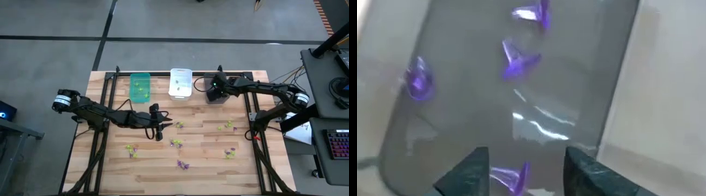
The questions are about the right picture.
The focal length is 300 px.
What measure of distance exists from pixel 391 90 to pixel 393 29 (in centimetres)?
3.6

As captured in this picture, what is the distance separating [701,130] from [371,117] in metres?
0.193

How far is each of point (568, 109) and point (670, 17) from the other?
3.23 inches

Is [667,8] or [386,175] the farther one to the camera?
[667,8]

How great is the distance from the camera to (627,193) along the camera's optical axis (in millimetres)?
73

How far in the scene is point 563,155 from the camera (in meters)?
0.175

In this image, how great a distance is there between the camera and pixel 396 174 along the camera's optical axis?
0.161m

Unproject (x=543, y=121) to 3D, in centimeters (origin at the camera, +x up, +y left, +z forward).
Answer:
(-1.4, -0.7, 17.6)

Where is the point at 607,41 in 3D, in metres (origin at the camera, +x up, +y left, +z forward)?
(0.033, -0.045, 0.185)

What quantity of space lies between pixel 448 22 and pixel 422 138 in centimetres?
6.8

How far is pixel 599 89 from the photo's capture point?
18.2 cm

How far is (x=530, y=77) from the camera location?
6.93 inches

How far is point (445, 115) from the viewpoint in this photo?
168 mm

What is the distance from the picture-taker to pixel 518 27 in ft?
0.584

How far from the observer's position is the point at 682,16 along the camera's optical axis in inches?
7.44

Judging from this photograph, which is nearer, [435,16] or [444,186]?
[444,186]

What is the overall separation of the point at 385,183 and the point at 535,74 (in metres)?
0.105

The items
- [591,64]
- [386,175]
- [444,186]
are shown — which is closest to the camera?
[444,186]

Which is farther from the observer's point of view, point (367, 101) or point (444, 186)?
point (367, 101)

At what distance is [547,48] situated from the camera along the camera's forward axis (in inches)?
7.04

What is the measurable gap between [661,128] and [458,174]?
0.139 meters

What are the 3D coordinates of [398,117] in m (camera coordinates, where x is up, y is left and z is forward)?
(-0.011, 0.076, 0.165)

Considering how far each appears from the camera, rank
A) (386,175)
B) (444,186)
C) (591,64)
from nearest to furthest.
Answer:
1. (444,186)
2. (386,175)
3. (591,64)
